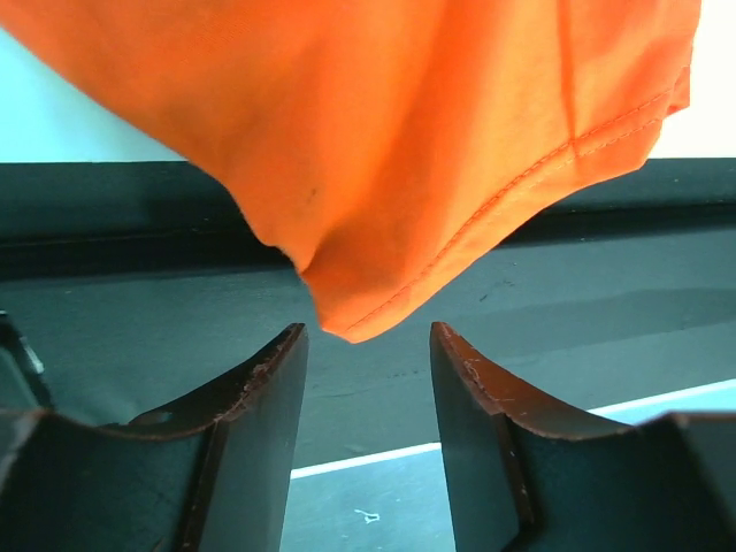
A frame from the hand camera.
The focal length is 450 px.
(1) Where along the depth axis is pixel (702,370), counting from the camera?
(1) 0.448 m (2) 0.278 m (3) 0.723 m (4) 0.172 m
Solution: 2
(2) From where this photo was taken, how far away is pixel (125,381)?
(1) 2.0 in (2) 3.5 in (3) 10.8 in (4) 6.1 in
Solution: 4
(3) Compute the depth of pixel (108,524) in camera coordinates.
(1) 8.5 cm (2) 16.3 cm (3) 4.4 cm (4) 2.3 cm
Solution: 3
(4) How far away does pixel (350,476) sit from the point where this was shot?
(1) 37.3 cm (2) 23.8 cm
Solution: 2
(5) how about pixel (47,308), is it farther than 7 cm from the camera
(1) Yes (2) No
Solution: 1
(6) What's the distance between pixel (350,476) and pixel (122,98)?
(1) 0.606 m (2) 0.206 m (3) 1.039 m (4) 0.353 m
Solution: 2
